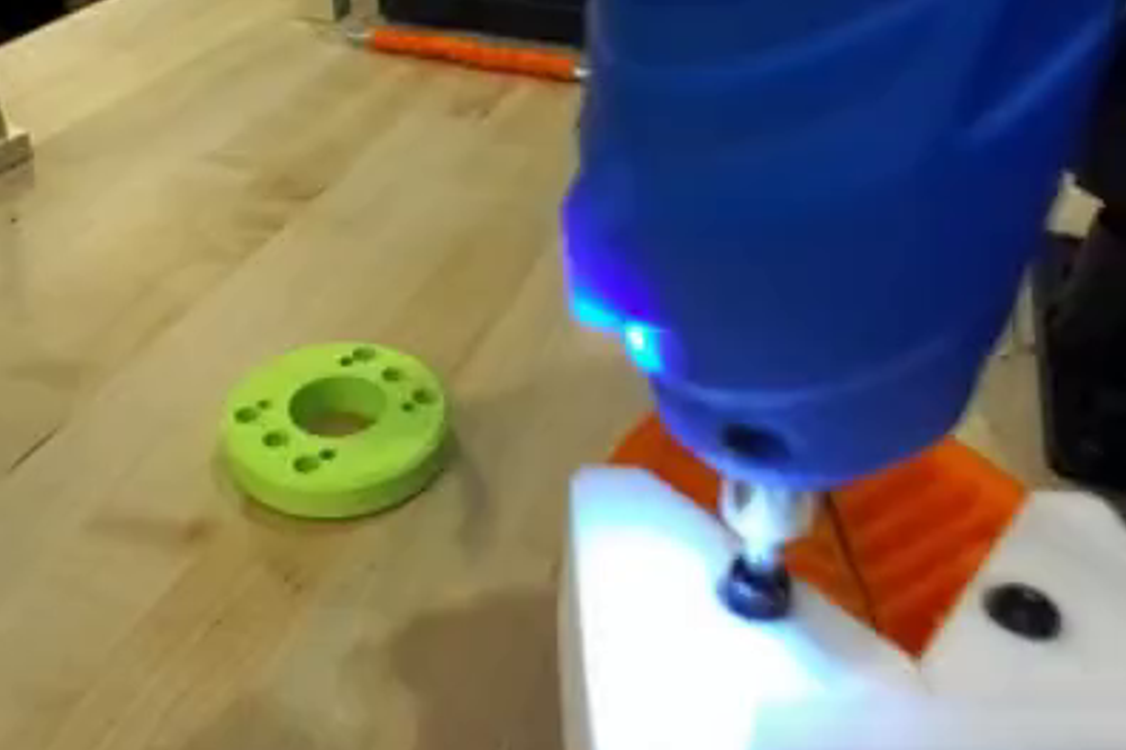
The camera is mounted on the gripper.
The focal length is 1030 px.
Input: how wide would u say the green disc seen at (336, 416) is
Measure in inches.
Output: 3.4 in.
